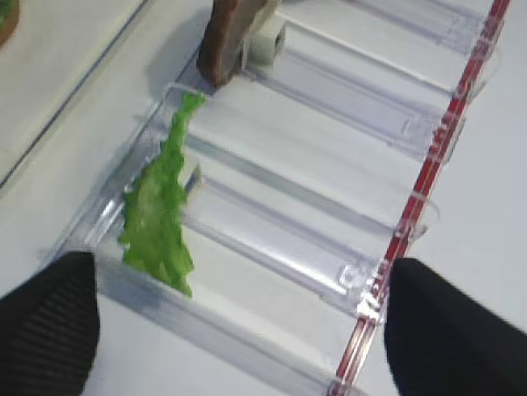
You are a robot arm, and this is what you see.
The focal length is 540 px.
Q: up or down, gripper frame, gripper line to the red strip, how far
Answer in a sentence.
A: In the end effector frame, the vertical misalignment between the approach axis and the red strip is 5.4 in down.
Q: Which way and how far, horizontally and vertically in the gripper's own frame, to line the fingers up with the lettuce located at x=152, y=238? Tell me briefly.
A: Shift 1.9 in left and 2.6 in down.
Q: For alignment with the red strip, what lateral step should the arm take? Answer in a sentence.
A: The side-to-side move that centers the gripper on the red strip is 2.6 in right.
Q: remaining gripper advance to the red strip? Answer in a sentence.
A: To be level with the red strip, the gripper must still advance 5.9 in.
